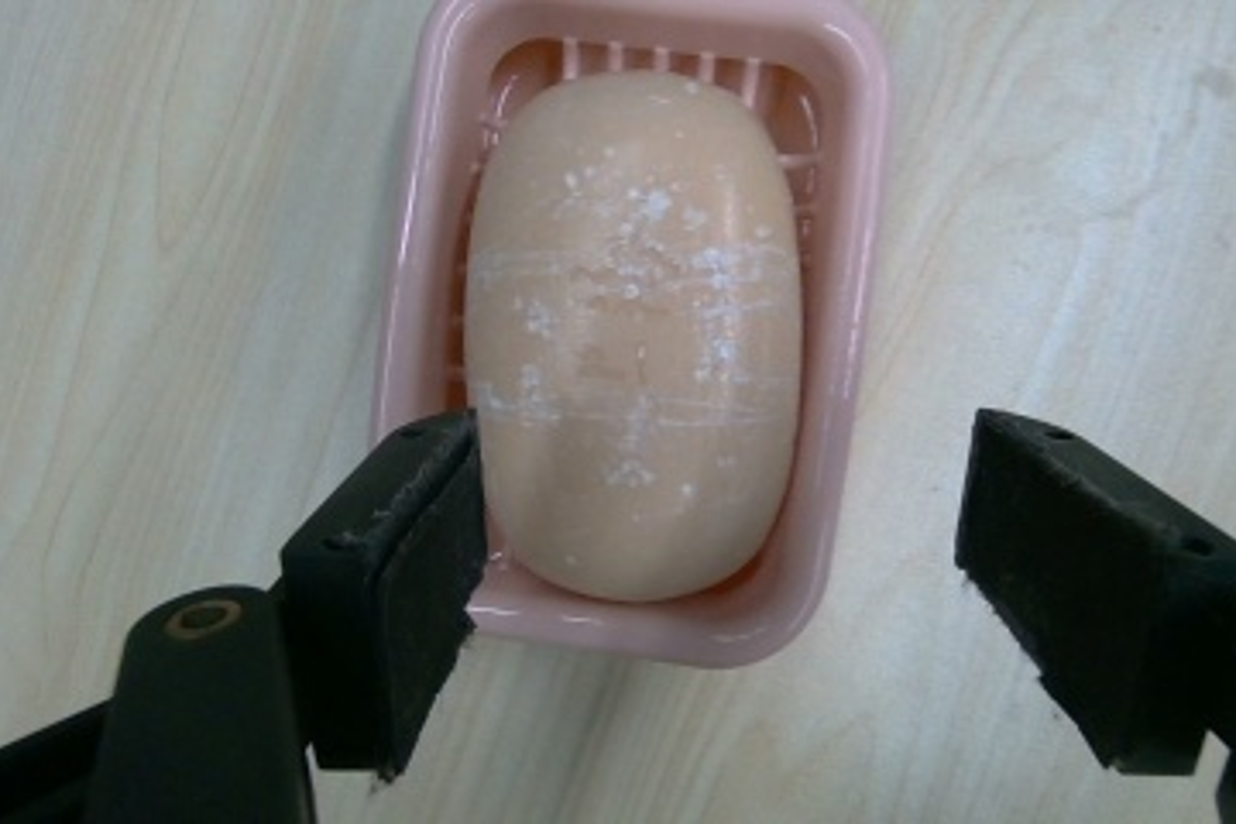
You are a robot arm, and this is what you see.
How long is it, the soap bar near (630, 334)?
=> 3.5 inches
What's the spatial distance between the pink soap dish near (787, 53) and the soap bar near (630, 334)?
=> 2.4 inches
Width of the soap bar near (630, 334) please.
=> 2.2 inches
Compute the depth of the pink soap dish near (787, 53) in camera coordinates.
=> 5.3 inches
